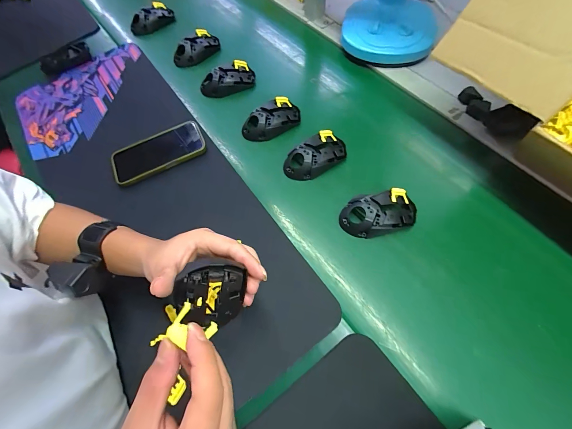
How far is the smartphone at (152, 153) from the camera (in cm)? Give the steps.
Edge pixels: (113, 172), (202, 134)
Real span parallel to the image plane ≈ 17.5 cm
Apparent span = √((202 − 113)² + (172 − 134)²) = 97 px
Focal length ≈ 270 px
Distance = focal length × real span ÷ apparent span = 270 × 17.5 ÷ 97 = 48.7 cm
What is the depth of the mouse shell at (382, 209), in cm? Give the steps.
Edge pixels: (339, 223), (415, 205)
Real span parallel to the image plane ≈ 12.2 cm
Apparent span = √((415 − 339)² + (223 − 205)²) = 78 px
Distance = focal length × real span ÷ apparent span = 270 × 12.2 ÷ 78 = 42.2 cm
